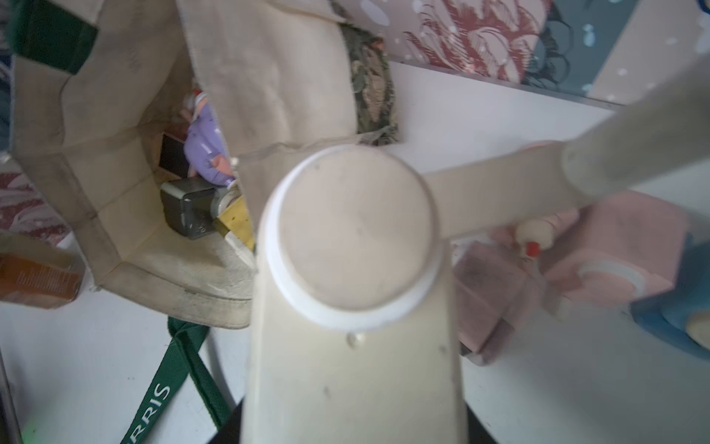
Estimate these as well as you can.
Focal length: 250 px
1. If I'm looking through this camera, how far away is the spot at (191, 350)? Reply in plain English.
The estimated depth of the spot at (191, 350) from the camera is 267 mm.
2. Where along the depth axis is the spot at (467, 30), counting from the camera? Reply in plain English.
Measured from the camera, the spot at (467, 30) is 397 mm away.
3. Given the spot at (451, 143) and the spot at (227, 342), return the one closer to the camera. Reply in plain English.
Depth-wise, of the spot at (451, 143) and the spot at (227, 342), the nearer is the spot at (227, 342).
